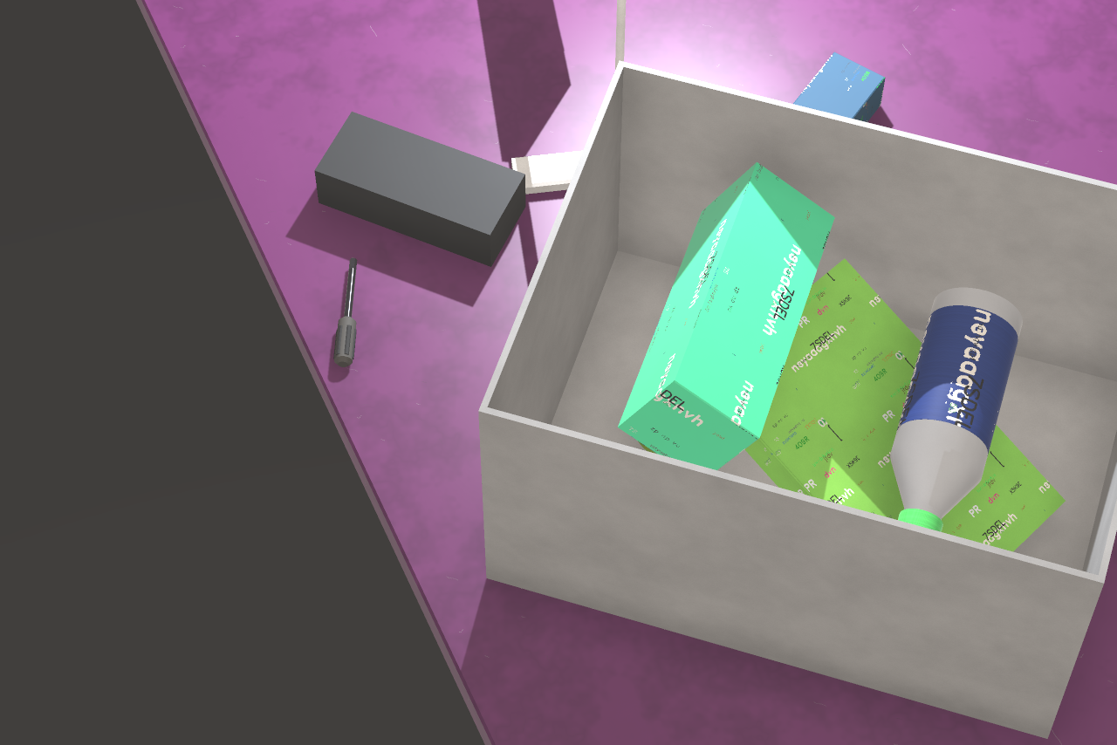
Give an estimate of the distance between the box at pixel (729,323) and the point at (237,61).
Options: 0.87 m | 1.33 m | 0.57 m
0.57 m
Is the box at pixel (729,323) less than 3 m from the camera?
Options: No | Yes
Yes
Along the viewing direction, how far away is the point at (1063,737)?
Options: 2.74 m | 1.78 m
1.78 m
Any idea how far the block at pixel (421,188) is from the screwdriver at pixel (346,324)?
Options: 0.12 m | 0.21 m
0.12 m
